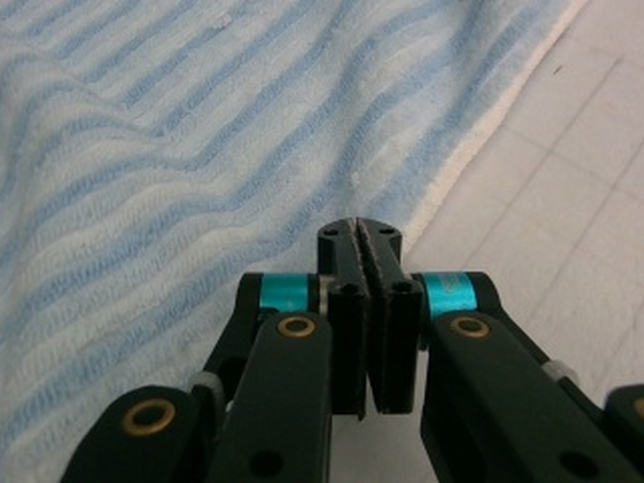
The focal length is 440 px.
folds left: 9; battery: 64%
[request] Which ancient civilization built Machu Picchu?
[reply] the Inca
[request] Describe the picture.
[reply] A black robot gripper with teal accents is over a blue and white striped cloth lying on a pale surface marked with lines.
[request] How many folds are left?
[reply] 9 folds
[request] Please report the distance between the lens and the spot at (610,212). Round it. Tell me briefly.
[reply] That's 12 centimetres.
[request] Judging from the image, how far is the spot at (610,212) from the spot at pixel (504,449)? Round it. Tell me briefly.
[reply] They're about 10 centimetres apart.
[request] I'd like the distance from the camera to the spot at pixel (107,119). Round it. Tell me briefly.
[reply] Approximately 14 centimetres.
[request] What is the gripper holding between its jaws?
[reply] nothing
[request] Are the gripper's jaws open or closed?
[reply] closed
